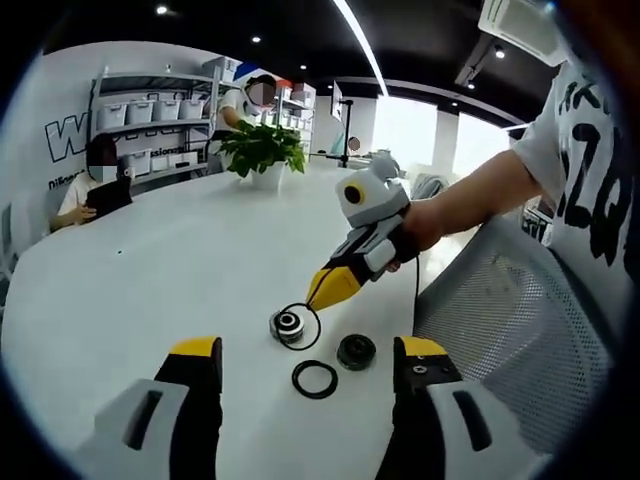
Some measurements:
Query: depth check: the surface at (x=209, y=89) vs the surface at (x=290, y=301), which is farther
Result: The surface at (x=209, y=89) is farther.
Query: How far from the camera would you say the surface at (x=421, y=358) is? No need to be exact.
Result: Roughly 0.08 meters from the viewpoint.
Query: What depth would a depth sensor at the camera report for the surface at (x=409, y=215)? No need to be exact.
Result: Roughly 0.24 meters.
